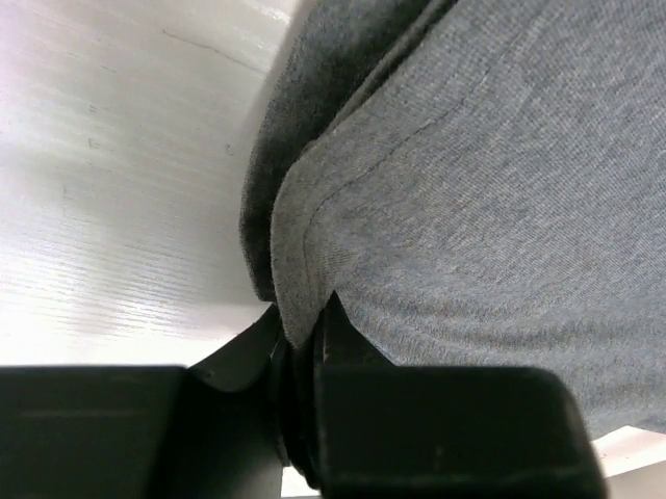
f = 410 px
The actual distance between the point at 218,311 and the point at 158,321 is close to 2.2 centimeters.
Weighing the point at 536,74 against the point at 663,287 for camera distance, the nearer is the point at 536,74.
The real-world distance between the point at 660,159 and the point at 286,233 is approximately 11.4 centimeters.
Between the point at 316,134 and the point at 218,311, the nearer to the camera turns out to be the point at 316,134.
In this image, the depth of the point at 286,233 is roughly 11.6 centimeters.
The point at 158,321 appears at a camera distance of 14.9 centimeters.
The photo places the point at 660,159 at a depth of 12.2 centimeters.
